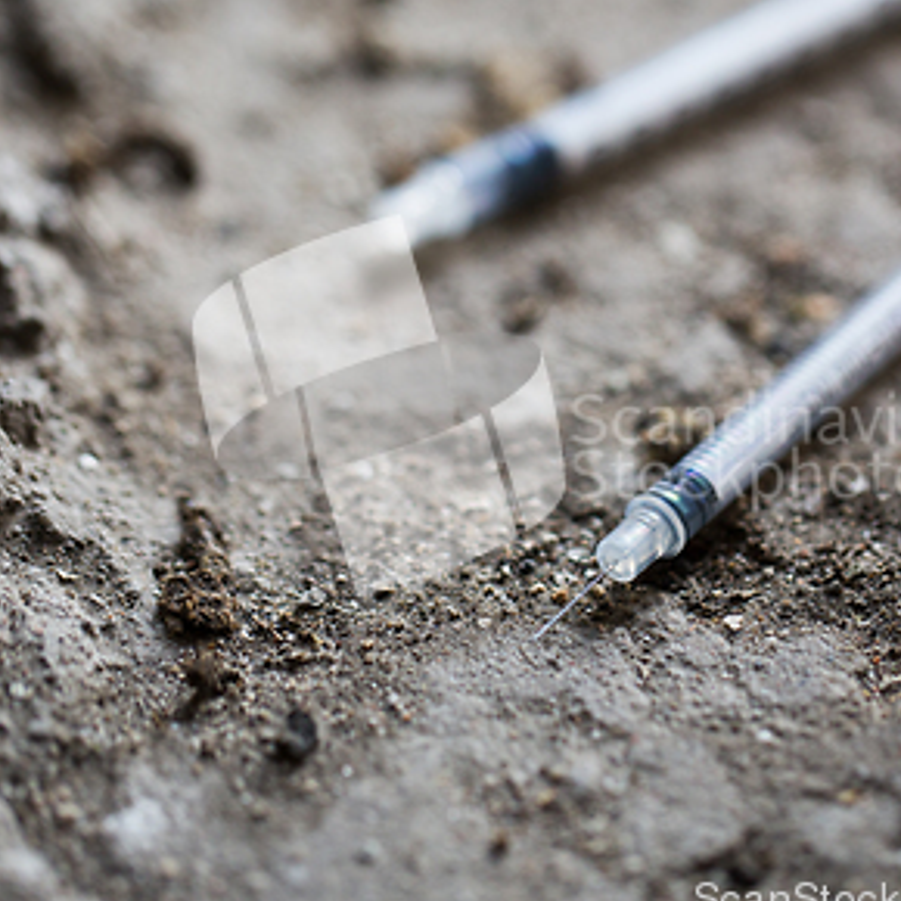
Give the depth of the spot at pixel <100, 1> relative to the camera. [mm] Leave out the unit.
194
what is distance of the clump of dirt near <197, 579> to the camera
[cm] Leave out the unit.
14.3
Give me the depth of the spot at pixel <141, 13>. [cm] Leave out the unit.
19.7
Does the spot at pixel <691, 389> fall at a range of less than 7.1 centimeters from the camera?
no
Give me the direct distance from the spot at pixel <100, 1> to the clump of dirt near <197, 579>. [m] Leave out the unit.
0.092
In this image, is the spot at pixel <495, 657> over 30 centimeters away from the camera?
no
